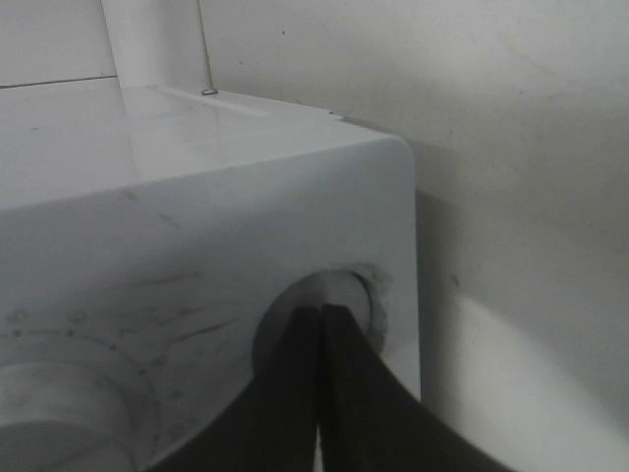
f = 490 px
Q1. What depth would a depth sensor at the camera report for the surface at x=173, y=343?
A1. 4.0 inches

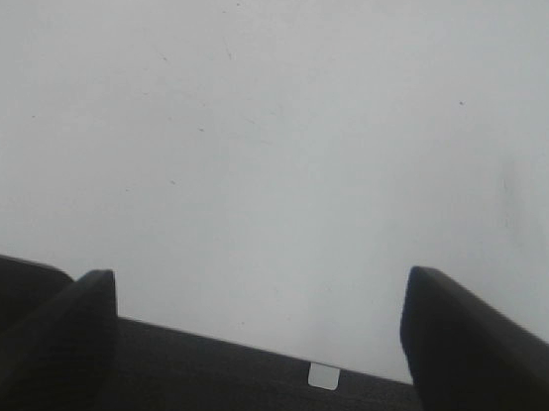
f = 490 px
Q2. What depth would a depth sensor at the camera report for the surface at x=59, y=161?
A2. 15.8 inches

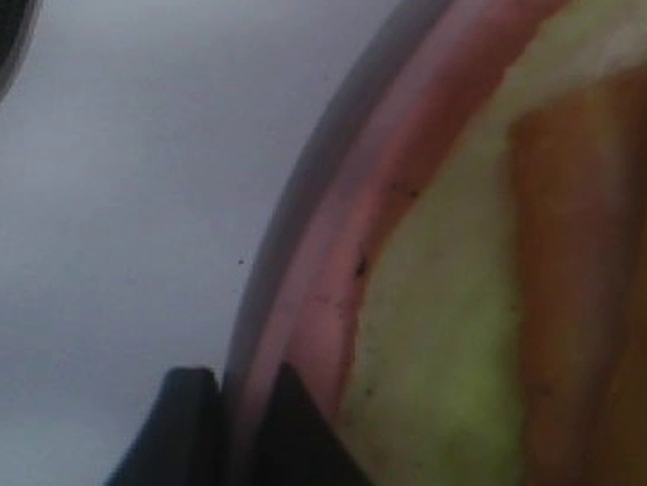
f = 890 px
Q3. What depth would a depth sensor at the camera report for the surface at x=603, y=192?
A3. 4.8 inches

